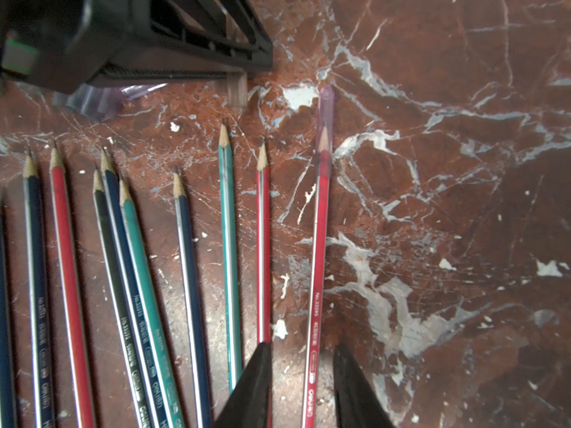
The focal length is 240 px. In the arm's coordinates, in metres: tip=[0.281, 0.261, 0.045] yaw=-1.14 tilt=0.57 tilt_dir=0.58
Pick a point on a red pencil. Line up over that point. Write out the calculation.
Red pencil: at (59, 190)
Going straight down, the gripper lands at: (308, 324)
Gap right in the picture ≈ -0.149 m
Gap up in the picture ≈ 0.068 m
Picture right, in the arm's axes = (cos(yaw), sin(yaw)) = (cos(-1.14), sin(-1.14)) = (0.418, -0.909)
Picture up, in the arm's axes = (-sin(yaw), cos(yaw)) = (0.909, 0.418)
Move = gap right × picture right + gap up × picture up = -0.149 × (0.418, -0.909) + 0.068 × (0.909, 0.418) = (0.000, 0.164) m
Goal = tip + move = (0.281, 0.261) + (0.000, 0.164) = (0.281, 0.425) m
Length of the move = √(0.000² + 0.164²) = 0.164 m
Lined up before moving (within 0.02 m)? 0.164 ≥ 0.02, so no
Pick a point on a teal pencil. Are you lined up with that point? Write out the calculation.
Teal pencil: at (152, 317)
Going straight down, the gripper lands at: (308, 324)
Gap right in the picture ≈ -0.086 m
Gap up in the picture ≈ 0.001 m
Picture right, in the arm's axes = (cos(yaw), sin(yaw)) = (cos(-1.14), sin(-1.14)) = (0.418, -0.909)
Picture up, in the arm's axes = (-sin(yaw), cos(yaw)) = (0.909, 0.418)
Move = gap right × picture right + gap up × picture up = -0.086 × (0.418, -0.909) + 0.001 × (0.909, 0.418) = (-0.035, 0.079) m
Goal = tip + move = (0.281, 0.261) + (-0.035, 0.079) = (0.246, 0.340) m
Length of the move = √((-0.035)² + 0.079²) = 0.086 m
Lined up (within 0.02 m)? 0.086 ≥ 0.02, so no
